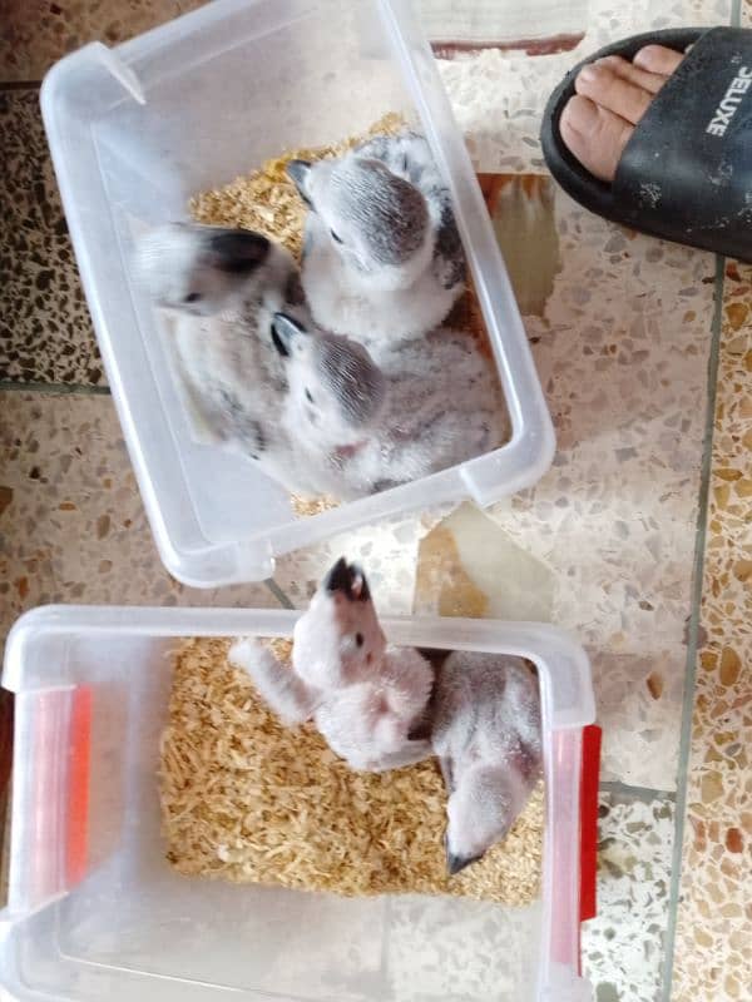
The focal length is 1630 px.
The true width of the parrot chick at (224, 331) is 65 mm.
The depth of the parrot chick at (224, 331) is 756 mm.
